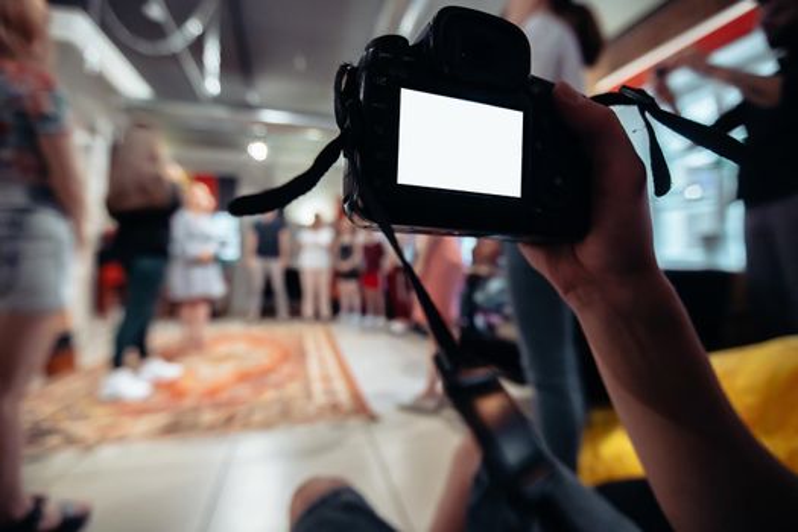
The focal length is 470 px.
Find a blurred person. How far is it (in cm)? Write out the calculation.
Pixel: (140, 256)
Edges: (134, 399), (143, 125)
Size in pixels = √((143 − 134)² + (399 − 125)²) = 274 px
Real size ≈ 153.9 cm
Distance from the camera = focal length × real size ÷ size in pixels = 470 × 153.9 ÷ 274 = 264.0 cm
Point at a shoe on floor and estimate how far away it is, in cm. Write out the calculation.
Pixel: (125, 386)
Edges: (102, 385), (151, 388)
Size in pixels = √((151 − 102)² + (388 − 385)²) = 49 px
Real size ≈ 27.1 cm
Distance from the camera = focal length × real size ÷ size in pixels = 470 × 27.1 ÷ 49 = 259.9 cm
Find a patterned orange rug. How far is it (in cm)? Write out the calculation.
Pixel: (207, 391)
Edges: (25, 424), (347, 367)
Size in pixels = √((347 − 25)² + (424 − 367)²) = 327 px
Real size ≈ 185.7 cm
Distance from the camera = focal length × real size ÷ size in pixels = 470 × 185.7 ÷ 327 = 266.9 cm
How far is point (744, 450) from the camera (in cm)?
60.4
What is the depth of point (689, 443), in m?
0.598
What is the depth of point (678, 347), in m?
0.615
